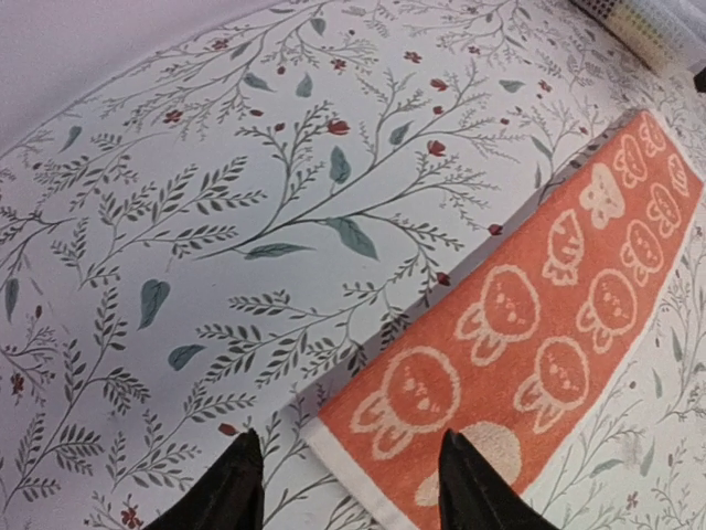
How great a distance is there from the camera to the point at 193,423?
0.595 feet

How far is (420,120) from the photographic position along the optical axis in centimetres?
27.5

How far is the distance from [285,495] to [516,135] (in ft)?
1.021

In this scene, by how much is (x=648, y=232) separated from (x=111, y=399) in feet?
1.393

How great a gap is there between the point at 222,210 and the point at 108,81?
18.7 cm

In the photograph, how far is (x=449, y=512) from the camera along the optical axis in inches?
3.19

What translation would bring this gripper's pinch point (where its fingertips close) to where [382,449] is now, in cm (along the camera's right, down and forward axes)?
(1.7, 4.8, 8.7)

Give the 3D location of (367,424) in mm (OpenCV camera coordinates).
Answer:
(9, 85, 182)

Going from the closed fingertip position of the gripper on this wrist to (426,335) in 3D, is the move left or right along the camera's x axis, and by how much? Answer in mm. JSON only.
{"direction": "right", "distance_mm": 42}

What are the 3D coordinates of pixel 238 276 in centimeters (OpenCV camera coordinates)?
(-6.5, 1.0, 21.5)

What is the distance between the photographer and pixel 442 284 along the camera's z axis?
22.9 centimetres

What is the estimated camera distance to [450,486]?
0.081 metres

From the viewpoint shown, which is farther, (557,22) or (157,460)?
(557,22)

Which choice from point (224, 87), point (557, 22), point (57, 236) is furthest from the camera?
point (557, 22)

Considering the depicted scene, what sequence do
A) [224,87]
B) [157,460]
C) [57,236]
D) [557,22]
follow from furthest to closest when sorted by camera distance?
[557,22]
[224,87]
[57,236]
[157,460]

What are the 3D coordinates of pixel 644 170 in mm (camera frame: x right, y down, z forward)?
(296, -89, 290)

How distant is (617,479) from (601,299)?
0.134m

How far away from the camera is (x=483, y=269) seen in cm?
22.1

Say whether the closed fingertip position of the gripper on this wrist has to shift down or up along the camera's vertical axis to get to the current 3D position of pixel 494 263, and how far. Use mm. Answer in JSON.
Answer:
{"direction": "up", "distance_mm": 50}

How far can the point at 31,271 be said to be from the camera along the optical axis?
7.72 inches

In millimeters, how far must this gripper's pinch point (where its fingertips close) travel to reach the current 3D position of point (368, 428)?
96

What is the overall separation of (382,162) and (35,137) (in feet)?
0.971

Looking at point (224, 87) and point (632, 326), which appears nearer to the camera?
point (632, 326)

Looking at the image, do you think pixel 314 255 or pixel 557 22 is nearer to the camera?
pixel 314 255

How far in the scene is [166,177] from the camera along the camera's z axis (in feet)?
0.764

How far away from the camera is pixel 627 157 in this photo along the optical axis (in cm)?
28.8

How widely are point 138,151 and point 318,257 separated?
0.514 ft
